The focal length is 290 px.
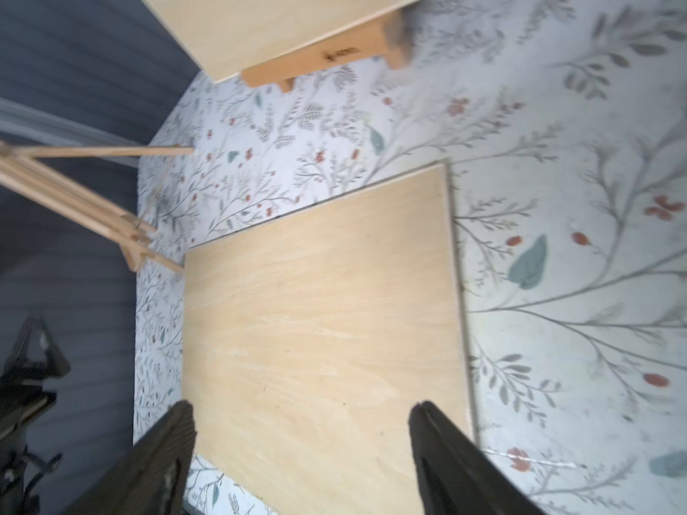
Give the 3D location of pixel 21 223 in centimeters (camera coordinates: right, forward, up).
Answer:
(-72.1, 55.4, 7.1)

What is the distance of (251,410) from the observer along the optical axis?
35.5 centimetres

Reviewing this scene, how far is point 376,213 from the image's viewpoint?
0.264m

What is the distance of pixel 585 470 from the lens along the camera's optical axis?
6.96 inches

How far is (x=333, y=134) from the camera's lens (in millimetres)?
305

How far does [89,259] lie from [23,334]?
17.47 inches

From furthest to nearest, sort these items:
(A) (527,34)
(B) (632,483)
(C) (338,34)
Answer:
(C) (338,34) > (A) (527,34) > (B) (632,483)

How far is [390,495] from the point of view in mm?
239

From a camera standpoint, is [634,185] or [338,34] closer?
[634,185]

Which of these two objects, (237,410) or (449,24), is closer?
(449,24)

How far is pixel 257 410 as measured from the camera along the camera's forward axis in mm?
348

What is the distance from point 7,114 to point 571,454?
100.6cm

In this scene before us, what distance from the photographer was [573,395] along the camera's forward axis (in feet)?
0.596

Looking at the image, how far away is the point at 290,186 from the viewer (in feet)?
1.116

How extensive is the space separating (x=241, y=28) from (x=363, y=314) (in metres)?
0.275

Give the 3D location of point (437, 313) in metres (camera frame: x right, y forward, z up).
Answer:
(0.068, 0.227, -0.039)

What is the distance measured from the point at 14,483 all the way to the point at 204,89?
1.868ft

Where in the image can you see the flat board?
(322, 313)
